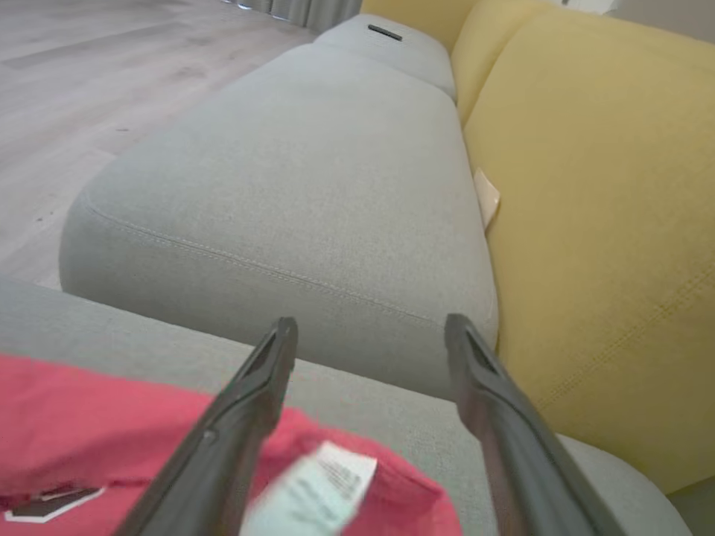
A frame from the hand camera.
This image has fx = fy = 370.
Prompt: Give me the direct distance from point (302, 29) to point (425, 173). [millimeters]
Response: 2966

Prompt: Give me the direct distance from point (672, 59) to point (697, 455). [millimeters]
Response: 476

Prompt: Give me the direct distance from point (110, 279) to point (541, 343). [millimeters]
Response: 504

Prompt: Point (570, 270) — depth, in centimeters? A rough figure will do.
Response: 42

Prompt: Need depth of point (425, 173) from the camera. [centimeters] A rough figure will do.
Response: 67

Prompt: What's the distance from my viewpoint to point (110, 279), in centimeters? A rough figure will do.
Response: 41

